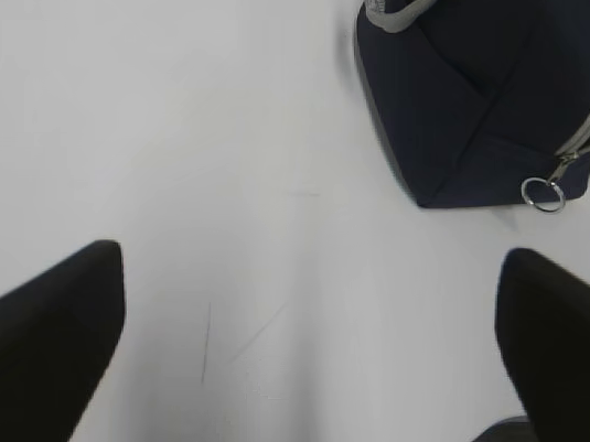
1. how far sideways is the lunch bag at (483, 68) from the tool tip
A: left by 4.1 inches
B: right by 4.1 inches
B: right by 4.1 inches
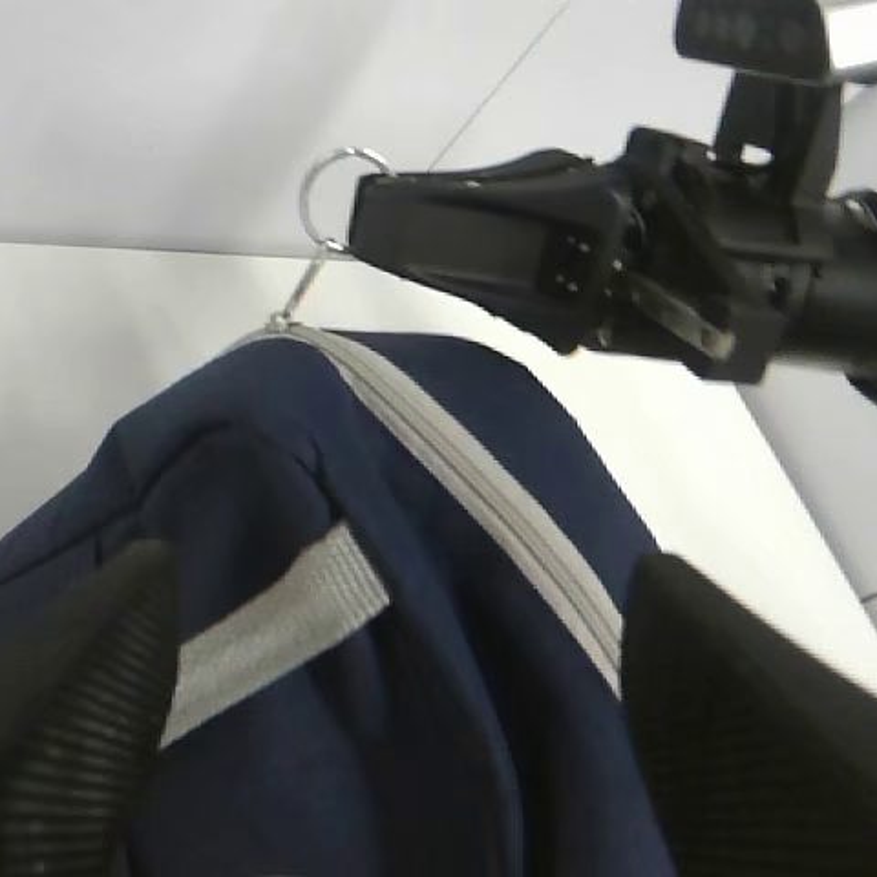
2. how far sideways is the bag at (267, 459) from the tool tip
A: left by 1.2 inches
B: right by 1.2 inches
A: left by 1.2 inches
